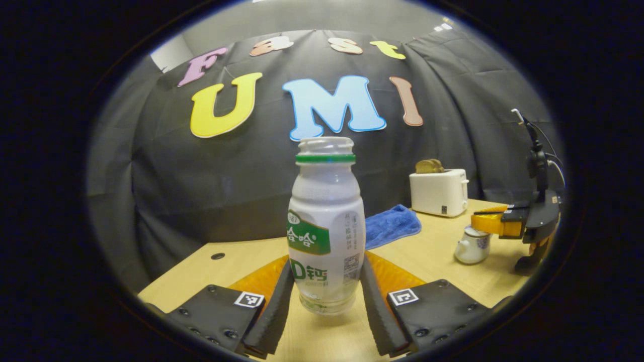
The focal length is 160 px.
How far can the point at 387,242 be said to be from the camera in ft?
1.184

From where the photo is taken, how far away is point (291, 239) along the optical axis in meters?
0.099

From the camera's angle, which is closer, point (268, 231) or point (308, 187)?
point (308, 187)

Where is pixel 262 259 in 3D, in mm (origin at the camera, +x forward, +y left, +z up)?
(384, 163, -238)

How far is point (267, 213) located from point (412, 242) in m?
0.476

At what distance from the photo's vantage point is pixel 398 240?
0.363m

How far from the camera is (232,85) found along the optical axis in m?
0.498

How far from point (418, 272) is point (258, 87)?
839 millimetres

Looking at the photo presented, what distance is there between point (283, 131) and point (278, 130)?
0.062 ft

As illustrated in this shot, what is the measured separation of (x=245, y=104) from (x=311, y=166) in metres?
0.617

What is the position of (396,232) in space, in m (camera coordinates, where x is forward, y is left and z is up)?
(0.381, -0.203, -0.148)

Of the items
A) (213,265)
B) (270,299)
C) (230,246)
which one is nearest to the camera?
(270,299)

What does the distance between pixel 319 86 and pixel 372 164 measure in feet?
1.393

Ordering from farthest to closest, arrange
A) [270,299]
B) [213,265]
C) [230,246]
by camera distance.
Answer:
1. [230,246]
2. [213,265]
3. [270,299]

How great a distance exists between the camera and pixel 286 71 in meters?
0.531

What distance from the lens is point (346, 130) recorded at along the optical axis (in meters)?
0.571

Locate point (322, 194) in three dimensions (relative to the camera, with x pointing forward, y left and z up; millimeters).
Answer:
(88, -1, -6)

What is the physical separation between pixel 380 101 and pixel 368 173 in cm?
37.7

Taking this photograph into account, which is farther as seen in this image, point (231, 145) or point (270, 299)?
point (231, 145)

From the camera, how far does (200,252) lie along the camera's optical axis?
1.369 ft

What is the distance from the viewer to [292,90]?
21.15 inches

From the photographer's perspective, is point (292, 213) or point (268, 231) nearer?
point (292, 213)

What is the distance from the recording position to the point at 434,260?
0.233 meters
